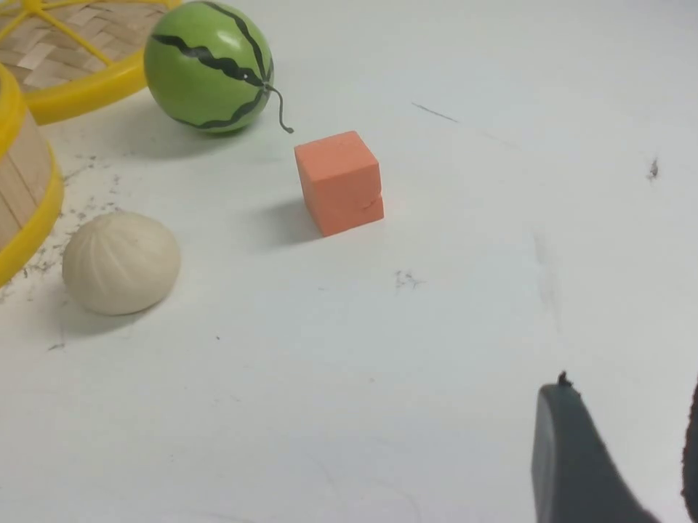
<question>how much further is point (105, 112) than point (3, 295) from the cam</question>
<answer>13.4 centimeters</answer>
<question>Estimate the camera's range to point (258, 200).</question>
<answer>37.7 centimeters</answer>
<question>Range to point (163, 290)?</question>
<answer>31.4 centimeters</answer>
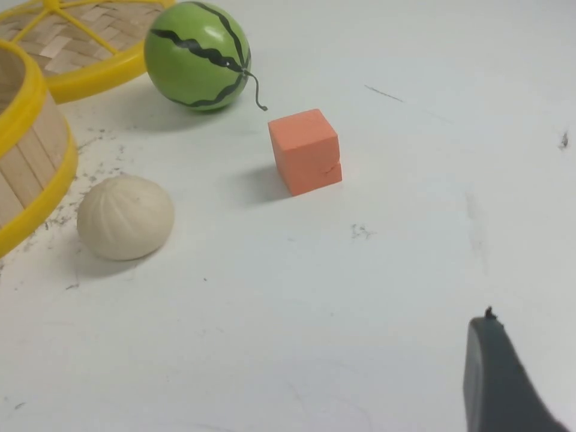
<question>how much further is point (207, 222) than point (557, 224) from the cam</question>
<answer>4.5 centimeters</answer>
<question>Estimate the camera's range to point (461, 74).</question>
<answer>42.9 centimeters</answer>
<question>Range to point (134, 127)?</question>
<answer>43.4 centimeters</answer>
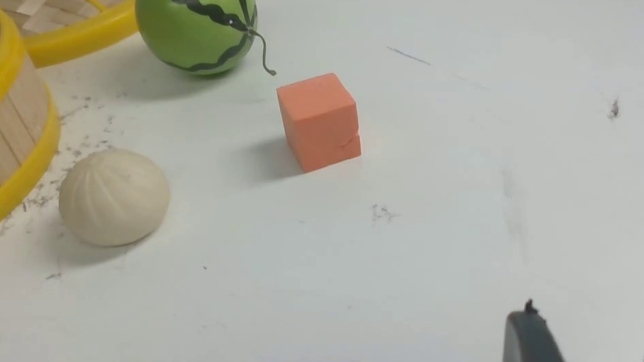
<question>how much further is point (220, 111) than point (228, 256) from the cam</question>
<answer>9.7 centimeters</answer>
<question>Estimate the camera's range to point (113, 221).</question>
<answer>29.9 centimeters</answer>
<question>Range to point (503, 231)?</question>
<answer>29.3 centimeters</answer>
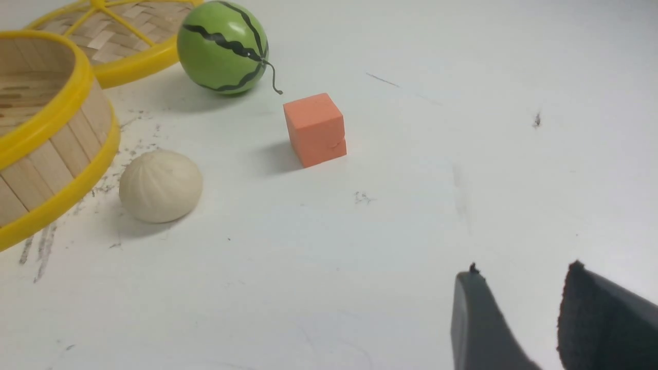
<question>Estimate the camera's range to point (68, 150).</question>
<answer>32.4 centimeters</answer>
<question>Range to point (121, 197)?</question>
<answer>30.0 centimeters</answer>
